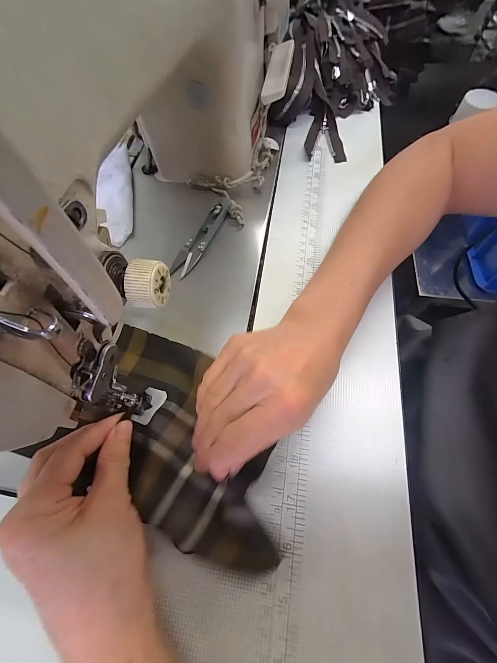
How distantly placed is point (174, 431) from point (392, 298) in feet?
0.664

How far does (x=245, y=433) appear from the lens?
15.5cm

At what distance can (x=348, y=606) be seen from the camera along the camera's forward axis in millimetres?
165

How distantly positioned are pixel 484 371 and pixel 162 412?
0.249 metres

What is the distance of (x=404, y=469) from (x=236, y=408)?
4.96 inches

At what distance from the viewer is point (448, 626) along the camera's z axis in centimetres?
26.7

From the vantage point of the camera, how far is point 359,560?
0.569 ft

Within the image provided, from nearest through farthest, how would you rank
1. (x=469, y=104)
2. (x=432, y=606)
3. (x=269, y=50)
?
(x=432, y=606)
(x=269, y=50)
(x=469, y=104)

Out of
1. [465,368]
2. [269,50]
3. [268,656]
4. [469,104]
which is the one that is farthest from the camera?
[469,104]

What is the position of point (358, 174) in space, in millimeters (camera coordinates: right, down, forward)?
(126, -180, 328)

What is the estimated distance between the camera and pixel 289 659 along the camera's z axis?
0.155 meters

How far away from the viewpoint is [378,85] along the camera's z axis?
387mm

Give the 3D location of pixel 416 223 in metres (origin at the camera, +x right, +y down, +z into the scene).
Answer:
(0.138, -0.089, 0.235)

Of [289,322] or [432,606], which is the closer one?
[289,322]

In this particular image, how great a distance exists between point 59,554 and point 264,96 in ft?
1.248

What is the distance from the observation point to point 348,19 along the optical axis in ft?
1.309

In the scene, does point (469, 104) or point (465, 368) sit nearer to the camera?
point (465, 368)

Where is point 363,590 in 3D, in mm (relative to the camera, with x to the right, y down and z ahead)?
(67, 151, 167)

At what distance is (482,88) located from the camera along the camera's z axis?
0.496m

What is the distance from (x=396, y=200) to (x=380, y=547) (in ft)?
0.795

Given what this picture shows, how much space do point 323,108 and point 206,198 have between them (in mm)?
196

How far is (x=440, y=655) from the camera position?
0.267 m

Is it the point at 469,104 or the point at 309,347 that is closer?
the point at 309,347
